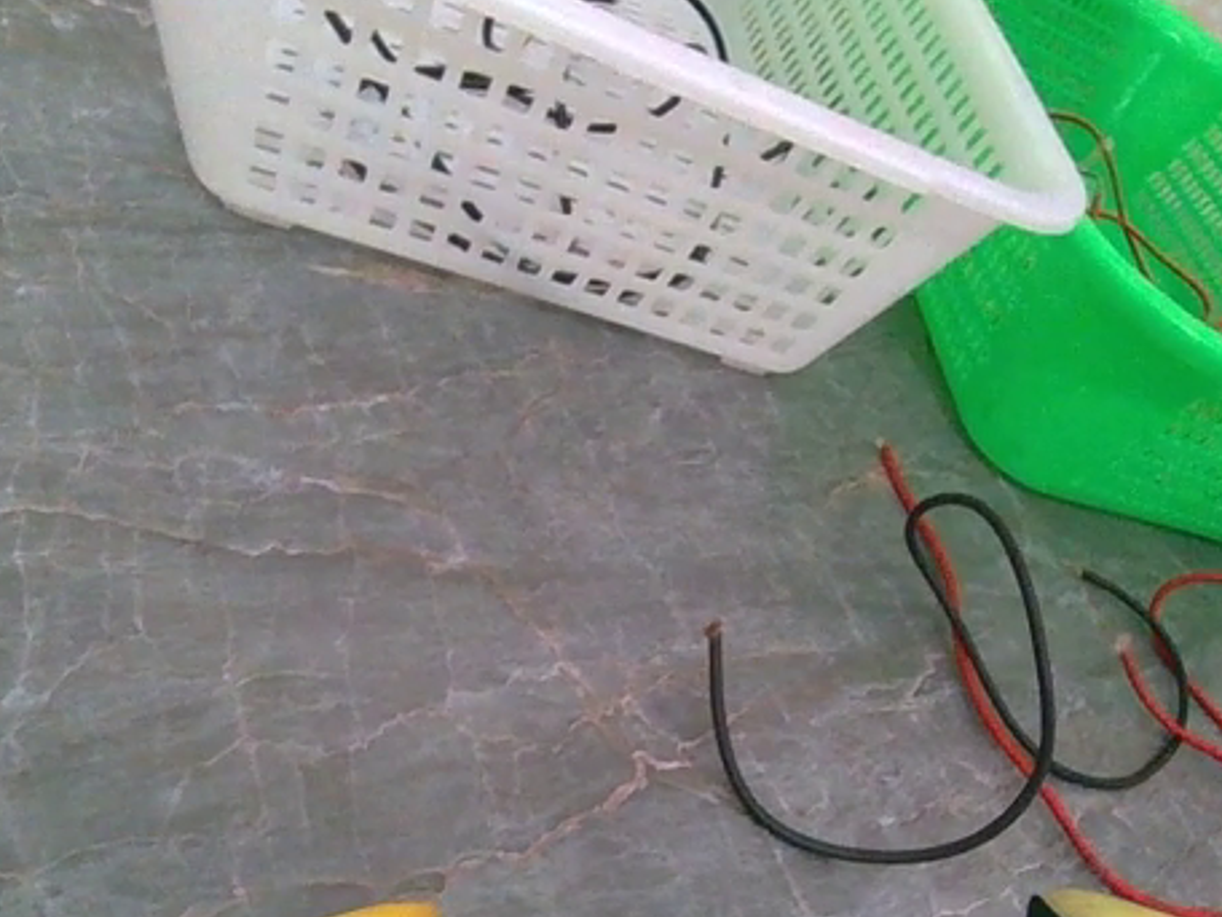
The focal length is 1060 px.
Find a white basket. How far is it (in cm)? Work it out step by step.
Location: (740, 223)
Opposite edges: (186, 143), (1059, 143)
Apparent size = 1059 - 186 = 873 px
True size ~ 24.1 cm
Distance = focal length * true size / apparent size = 1060 * 24.1 / 873 = 29.3 cm
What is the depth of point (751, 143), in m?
0.254
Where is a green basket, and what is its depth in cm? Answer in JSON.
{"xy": [1092, 382], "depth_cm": 33.7}
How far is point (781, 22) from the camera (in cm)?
46.5
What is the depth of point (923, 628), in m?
0.319
